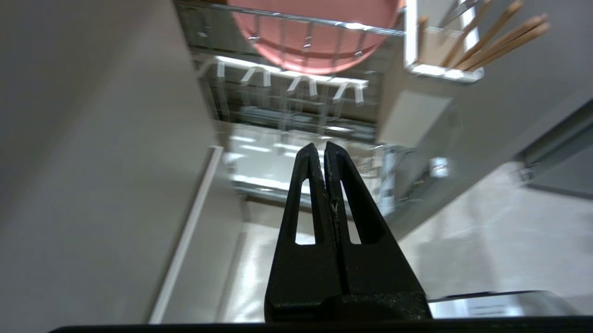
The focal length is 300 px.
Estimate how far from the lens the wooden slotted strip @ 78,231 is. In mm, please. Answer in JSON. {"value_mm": null}
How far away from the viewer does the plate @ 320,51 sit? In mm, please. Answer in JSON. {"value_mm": 401}
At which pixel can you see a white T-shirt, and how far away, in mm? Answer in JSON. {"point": null, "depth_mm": null}
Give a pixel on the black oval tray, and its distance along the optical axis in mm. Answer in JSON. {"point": null, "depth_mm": null}
